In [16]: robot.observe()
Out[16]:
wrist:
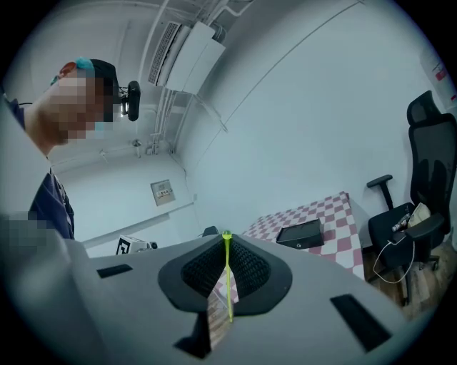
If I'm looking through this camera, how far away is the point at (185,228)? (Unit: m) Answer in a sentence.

The picture puts the point at (185,228) at a depth of 2.30 m.

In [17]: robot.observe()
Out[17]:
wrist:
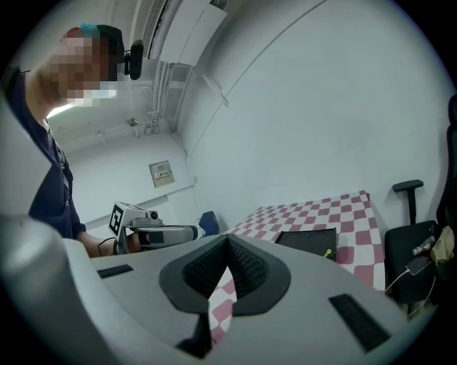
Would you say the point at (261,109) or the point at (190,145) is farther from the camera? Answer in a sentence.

Of the point at (261,109) and the point at (190,145), the more distant from the viewpoint is the point at (190,145).

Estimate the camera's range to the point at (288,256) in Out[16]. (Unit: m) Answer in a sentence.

The range from the camera to the point at (288,256) in Out[16] is 0.06 m.

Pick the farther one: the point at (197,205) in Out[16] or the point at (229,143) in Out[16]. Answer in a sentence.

Out of the point at (197,205) in Out[16] and the point at (229,143) in Out[16], the one further from the camera is the point at (197,205) in Out[16].

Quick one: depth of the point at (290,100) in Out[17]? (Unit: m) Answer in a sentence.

The depth at the point at (290,100) in Out[17] is 0.65 m.

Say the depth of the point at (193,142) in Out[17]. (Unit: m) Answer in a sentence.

The distance from the camera to the point at (193,142) in Out[17] comes out to 2.11 m.

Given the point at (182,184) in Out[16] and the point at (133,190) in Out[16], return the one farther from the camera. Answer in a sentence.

Of the point at (182,184) in Out[16] and the point at (133,190) in Out[16], the one sitting further away is the point at (182,184) in Out[16].

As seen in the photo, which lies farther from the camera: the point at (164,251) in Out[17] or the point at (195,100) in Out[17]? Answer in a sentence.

Between the point at (164,251) in Out[17] and the point at (195,100) in Out[17], the one lying at greater depth is the point at (195,100) in Out[17].

